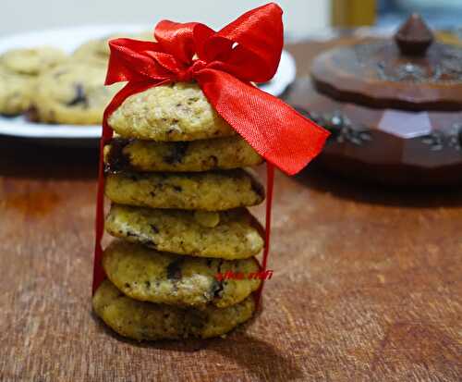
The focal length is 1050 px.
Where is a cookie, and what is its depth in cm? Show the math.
Location: (166, 317)
Endpoints: (94, 310), (248, 319)
Size in pixels = sqrt((248 - 94)^2 + (319 - 310)^2) = 154 px
Physical size: about 6.1 cm
Depth = focal length * physical size / size in pixels = 1050 * 6.1 / 154 = 41.6 cm
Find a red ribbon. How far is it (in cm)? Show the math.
Location: (221, 89)
Endpoints: (110, 69), (326, 133)
Size in pixels = sqrt((326 - 110)^2 + (133 - 69)^2) = 225 px
Physical size: about 8.4 cm
Depth = focal length * physical size / size in pixels = 1050 * 8.4 / 225 = 39.2 cm
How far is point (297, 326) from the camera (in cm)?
42.4
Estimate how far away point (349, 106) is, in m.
0.529
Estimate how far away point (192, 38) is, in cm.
39.2
